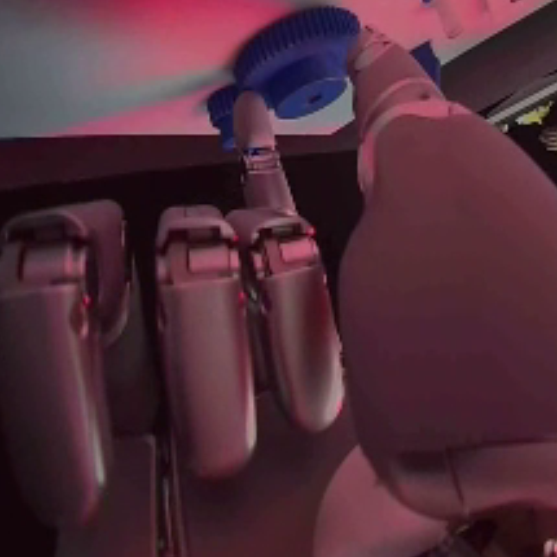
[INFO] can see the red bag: False
